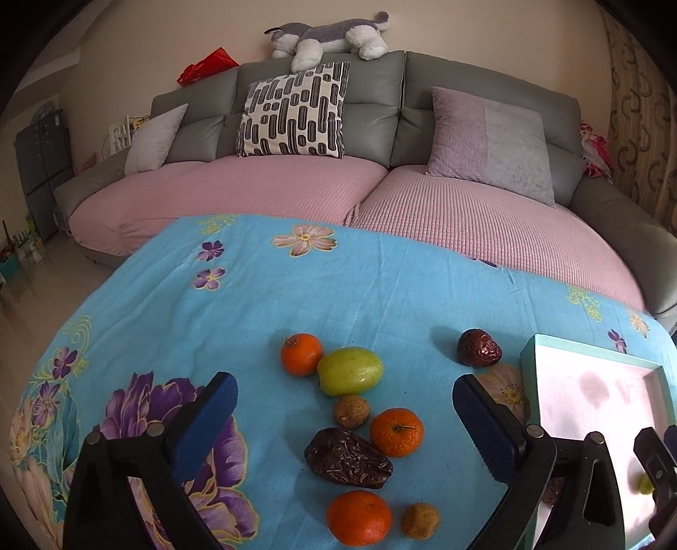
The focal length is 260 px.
I'd like to know the distance between the blue flowered cloth near (262, 296) and the green fruit near (349, 371).
=> Roughly 5.4 inches
Check the photo: how much farther is the grey sofa near (381, 106) than the blue flowered cloth near (262, 296)?
=> Roughly 19.3 inches
How far away does the spot at (140, 378) sit from the point where this was shot?
=> Roughly 7.1 inches
